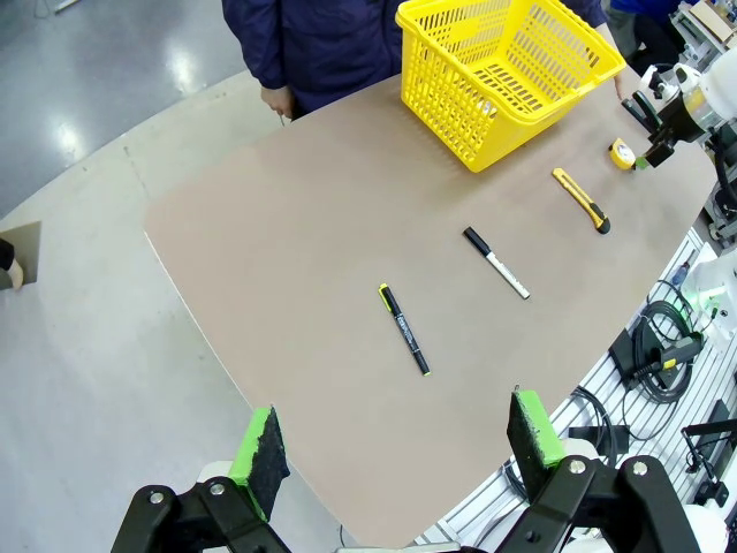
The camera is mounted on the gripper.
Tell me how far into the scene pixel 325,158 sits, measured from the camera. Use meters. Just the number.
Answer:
0.618
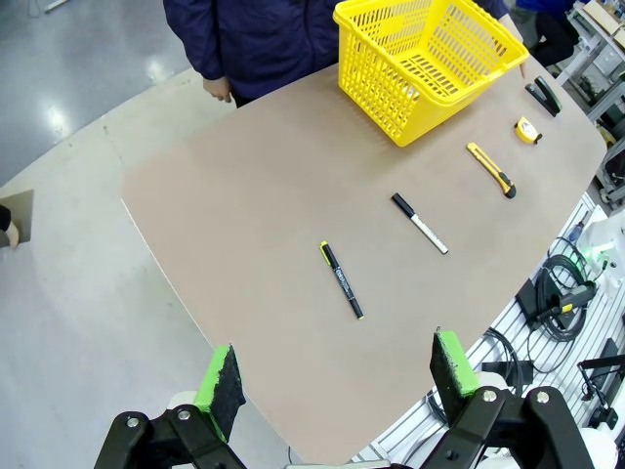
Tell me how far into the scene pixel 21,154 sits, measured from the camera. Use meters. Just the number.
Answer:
1.437
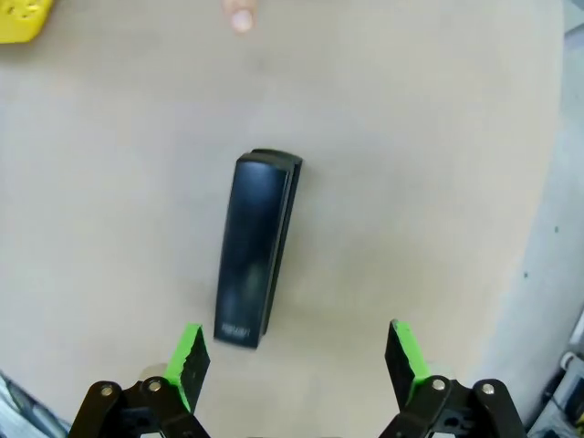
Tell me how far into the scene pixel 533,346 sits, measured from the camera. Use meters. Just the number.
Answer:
1.141
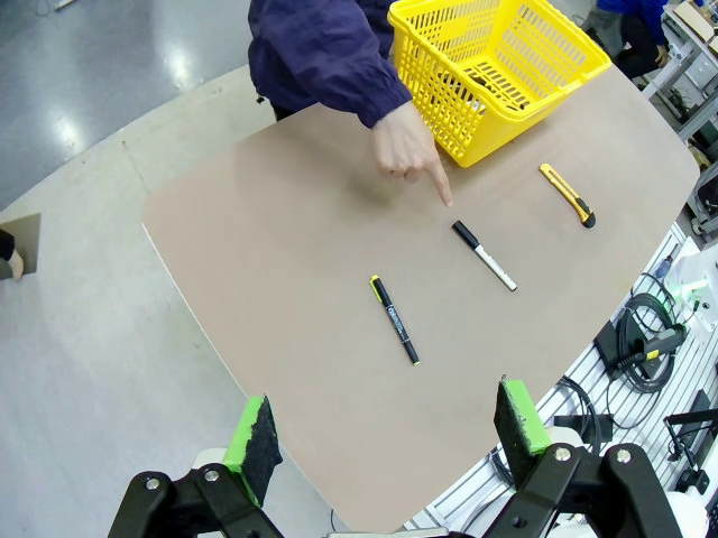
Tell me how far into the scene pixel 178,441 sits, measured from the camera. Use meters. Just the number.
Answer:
1.223
